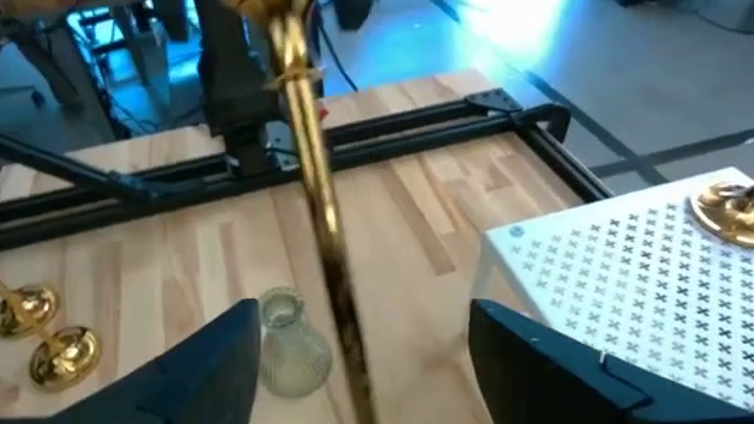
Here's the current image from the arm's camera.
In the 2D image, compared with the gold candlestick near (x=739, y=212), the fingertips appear lower.
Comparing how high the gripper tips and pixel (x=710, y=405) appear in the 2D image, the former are higher.
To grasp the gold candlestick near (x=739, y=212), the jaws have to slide right.
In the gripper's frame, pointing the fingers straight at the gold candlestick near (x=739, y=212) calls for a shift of 0.268 m to the right and 0.033 m down.
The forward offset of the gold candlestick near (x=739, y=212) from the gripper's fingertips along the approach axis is 0.202 m.
